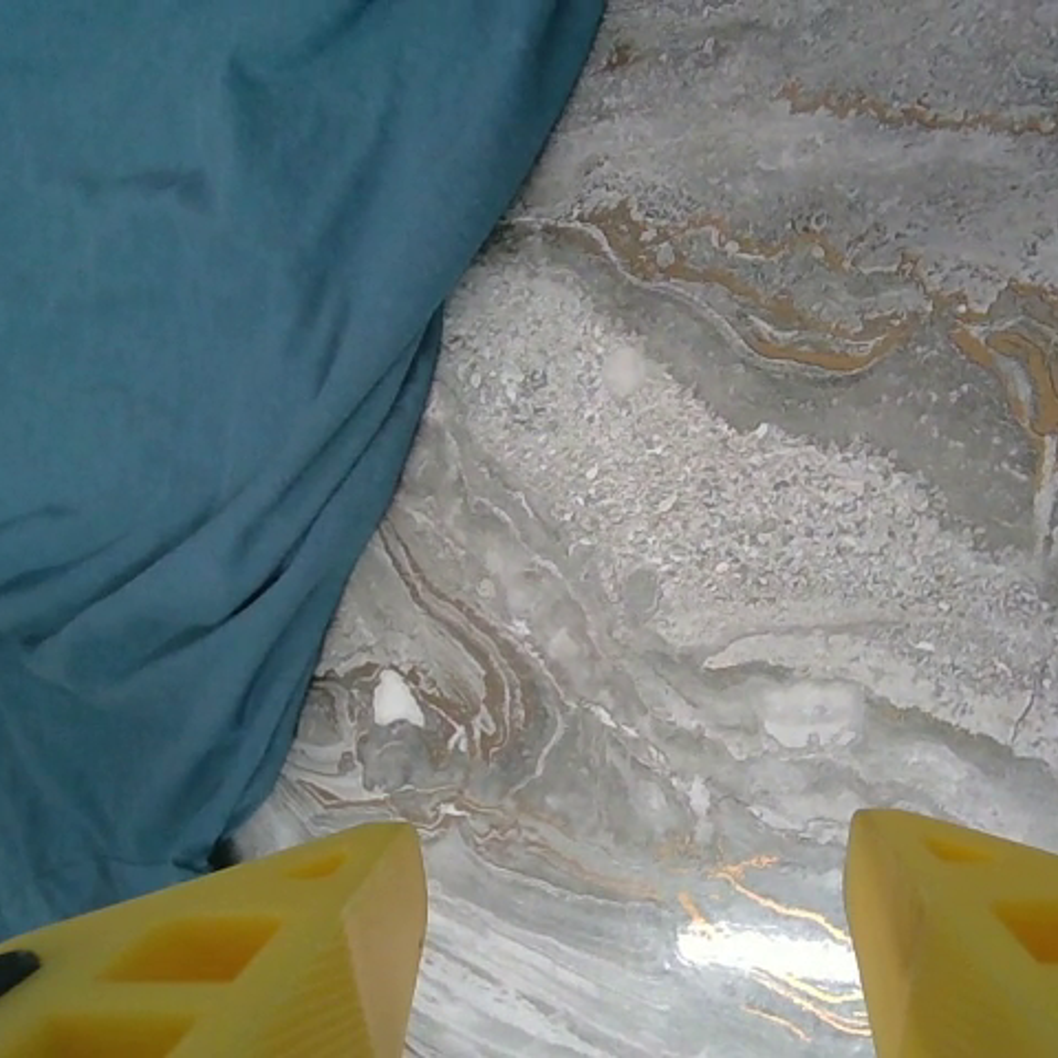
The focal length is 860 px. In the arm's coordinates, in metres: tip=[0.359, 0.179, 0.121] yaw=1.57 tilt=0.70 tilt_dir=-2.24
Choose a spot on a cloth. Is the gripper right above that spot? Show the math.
Cloth: pixel (208, 214)
Where the gripper would land: (905, 678)
Error right in the picture ≈ -0.190 m
Error up in the picture ≈ 0.126 m
Picture right, in the arm's axes = (cos(yaw), sin(yaw)) = (cos(1.57), sin(1.57)) = (0.001, 1.000)
Picture up, in the arm's axes = (-sin(yaw), cos(yaw)) = (-1.000, 0.001)
Move = error right × picture right + error up × picture up = -0.190 × (0.001, 1.000) + 0.126 × (-1.000, 0.001) = (-0.126, -0.190) m
Goal = tip + move = (0.359, 0.179) + (-0.126, -0.190) = (0.233, -0.011) m
Length of the move = √((-0.126)² + (-0.190)²) = 0.228 m
Lined up (within 0.02 m)? 0.228 ≥ 0.02, so no
